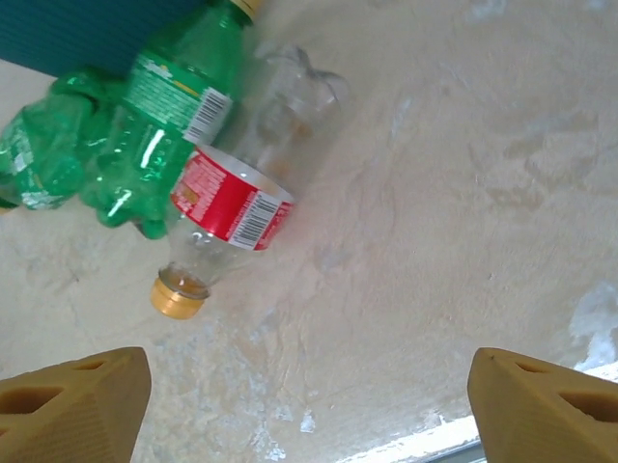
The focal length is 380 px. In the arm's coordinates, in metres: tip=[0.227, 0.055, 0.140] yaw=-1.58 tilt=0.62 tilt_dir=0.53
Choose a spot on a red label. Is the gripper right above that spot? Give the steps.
Red label: at (224, 202)
Where the gripper would land: (389, 300)
Gap right in the image: about -0.067 m
Gap up in the image: about 0.051 m
Image right, in the arm's axes = (cos(yaw), sin(yaw)) = (cos(-1.58), sin(-1.58)) = (-0.009, -1.000)
Image up, in the arm's axes = (-sin(yaw), cos(yaw)) = (1.000, -0.009)
Move = gap right * image right + gap up * image up = -0.067 * (-0.009, -1.000) + 0.051 * (1.000, -0.009) = (0.052, 0.067) m
Goal = tip + move = (0.227, 0.055) + (0.052, 0.067) = (0.279, 0.122) m
Length of the move = sqrt(0.052^2 + 0.067^2) = 0.085 m
Lined up (within 0.02 m)? 0.085 >= 0.02, so no
